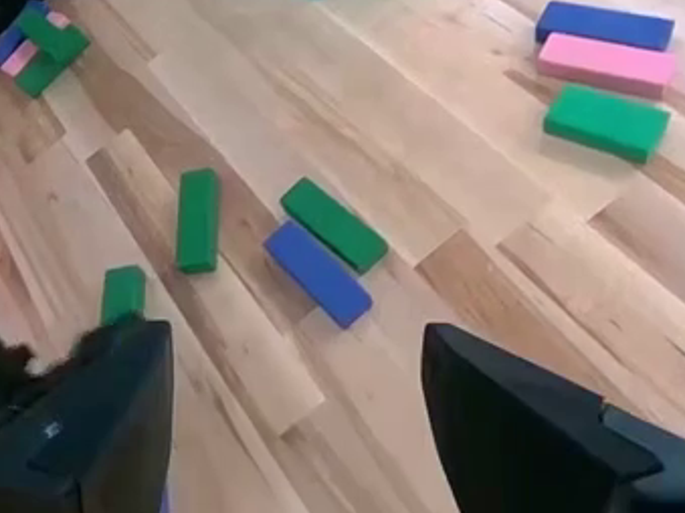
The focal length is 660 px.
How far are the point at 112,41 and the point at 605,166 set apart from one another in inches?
16.34

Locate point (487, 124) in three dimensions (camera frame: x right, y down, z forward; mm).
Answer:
(92, -86, 436)

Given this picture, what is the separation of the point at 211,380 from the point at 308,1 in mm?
312

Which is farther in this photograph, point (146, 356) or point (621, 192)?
point (621, 192)

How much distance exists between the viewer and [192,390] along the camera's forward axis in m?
0.401

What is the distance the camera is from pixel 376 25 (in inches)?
19.47

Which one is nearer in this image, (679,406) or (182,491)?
(679,406)

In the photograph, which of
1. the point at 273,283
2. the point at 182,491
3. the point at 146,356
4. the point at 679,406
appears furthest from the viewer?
the point at 273,283

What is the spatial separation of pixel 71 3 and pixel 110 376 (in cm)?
63.0

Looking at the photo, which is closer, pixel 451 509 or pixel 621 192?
pixel 451 509

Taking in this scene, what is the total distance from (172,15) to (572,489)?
0.565 meters

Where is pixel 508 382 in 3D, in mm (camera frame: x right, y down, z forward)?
(20, 16, 86)

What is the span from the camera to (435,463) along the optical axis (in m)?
0.355

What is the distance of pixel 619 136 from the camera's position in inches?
15.62

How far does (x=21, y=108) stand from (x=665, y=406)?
0.533 m

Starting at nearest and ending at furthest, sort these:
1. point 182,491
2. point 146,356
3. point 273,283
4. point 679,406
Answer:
point 146,356, point 679,406, point 182,491, point 273,283

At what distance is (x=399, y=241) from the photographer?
0.414 metres

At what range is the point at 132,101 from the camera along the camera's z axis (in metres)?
0.522

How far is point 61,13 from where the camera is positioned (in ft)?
1.956

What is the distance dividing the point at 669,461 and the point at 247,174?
41.2 centimetres

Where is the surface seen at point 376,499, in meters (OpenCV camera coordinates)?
(0.017, 0.128, 0.353)

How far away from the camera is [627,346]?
1.183ft

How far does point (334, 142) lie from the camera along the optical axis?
45.7cm
